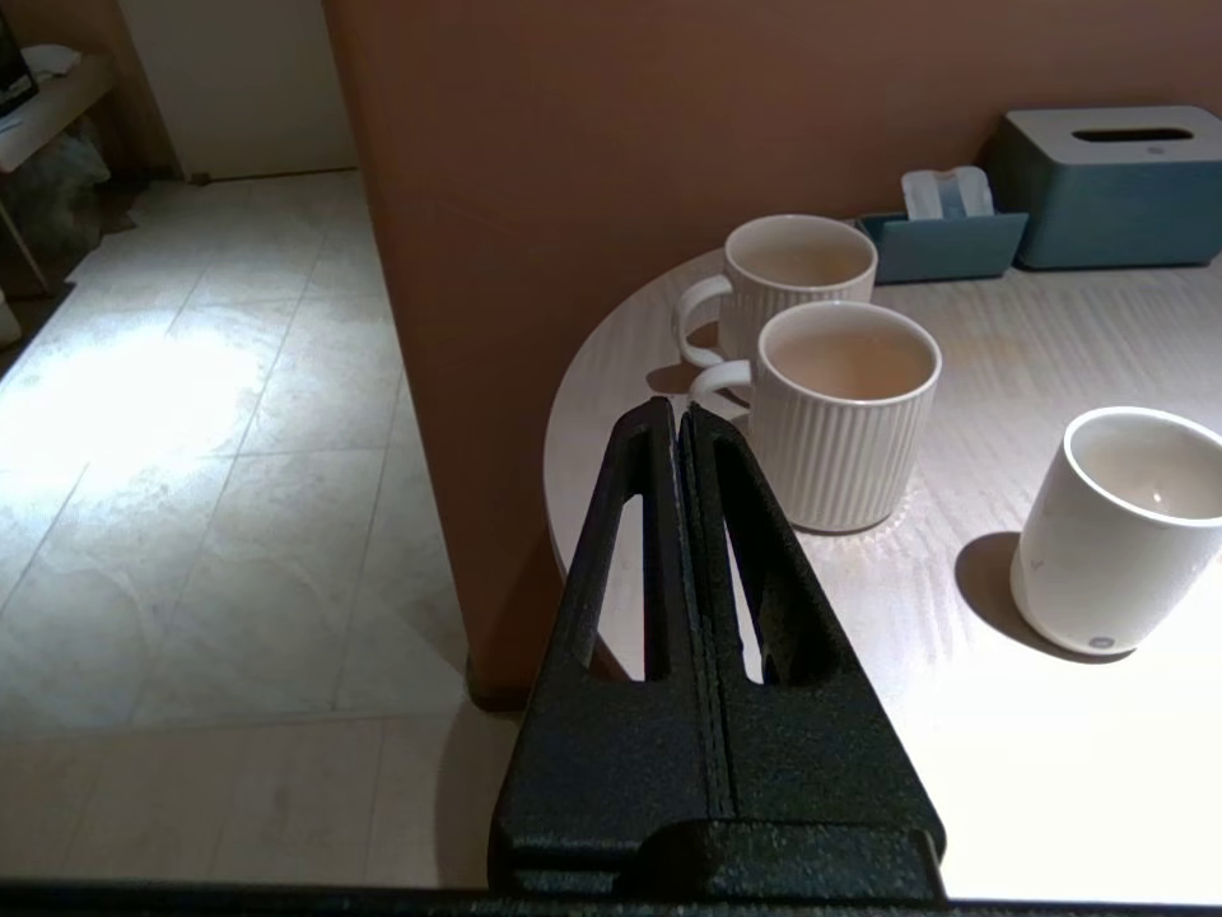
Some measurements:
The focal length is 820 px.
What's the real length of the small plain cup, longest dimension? 0.121 m
